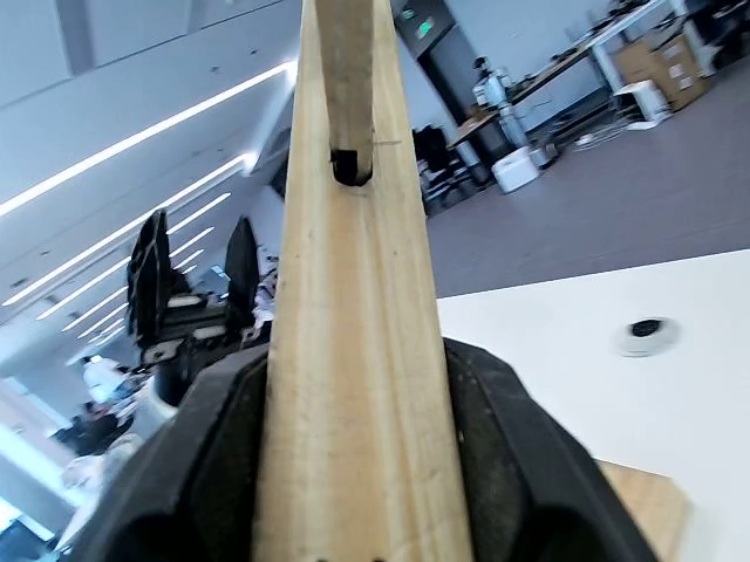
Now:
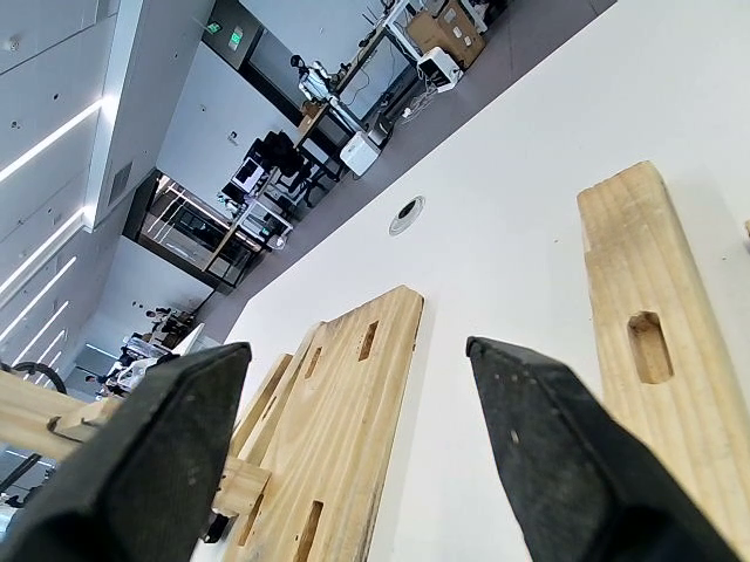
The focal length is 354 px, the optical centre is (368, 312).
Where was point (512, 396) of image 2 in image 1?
on the gripper
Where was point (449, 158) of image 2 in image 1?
[710, 291]
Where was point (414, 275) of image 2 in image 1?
[638, 444]
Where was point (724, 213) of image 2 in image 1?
out of view
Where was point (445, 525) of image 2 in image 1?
out of view
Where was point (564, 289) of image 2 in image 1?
out of view
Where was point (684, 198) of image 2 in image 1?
out of view
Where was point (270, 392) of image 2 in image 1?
hidden
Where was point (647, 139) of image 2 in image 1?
out of view
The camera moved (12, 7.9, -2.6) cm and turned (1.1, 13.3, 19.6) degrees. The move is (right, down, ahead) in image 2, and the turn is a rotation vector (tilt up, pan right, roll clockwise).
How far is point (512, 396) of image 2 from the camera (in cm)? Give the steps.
Same point in image 1: it moves with the camera, so can't triangulate
Estimated depth ≈ 7.5 cm
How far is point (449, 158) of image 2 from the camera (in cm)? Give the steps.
Same point in image 1: (710, 291)
Lens distortion: small
Without the rotation = (710, 291) rotated by (-1.1, -13.3, -19.6) degrees = (559, 218)
Shift in x = 559 - 449 = 110 px
Pixels from centre = 559 - 368 = 191 px
Depth = (focal length * move right - pixels from centre * move ahead) / shift = (354 * 12 - 191 * (-2.6)) / 110 = (4248 - (-496.6)) / 110 = 4744.6 / 110 = 43.1 cm
